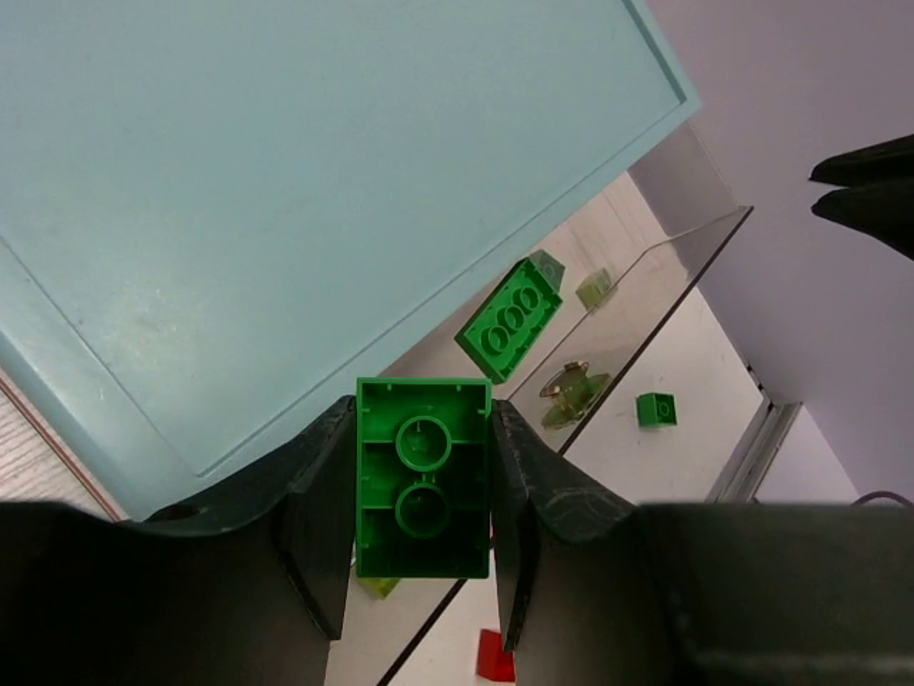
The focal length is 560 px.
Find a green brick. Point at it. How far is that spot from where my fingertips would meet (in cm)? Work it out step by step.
Where the fingertips would meet: pixel (426, 411), depth ≈ 14.9 cm
Green brick: pixel (423, 493), depth ≈ 13.7 cm
Forward = object depth - fingertip depth = 13.7 - 14.9 = -1.2 cm
Right of the fingertips ≈ 0.0 cm
Down from the fingertips ≈ 1.9 cm
Distance = √(forward² + right² + down²) = √((-1.2)² + 0.0² + 1.9²) = 2.2 cm
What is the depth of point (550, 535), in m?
0.06
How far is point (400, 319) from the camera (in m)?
0.17
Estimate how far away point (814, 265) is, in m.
0.64
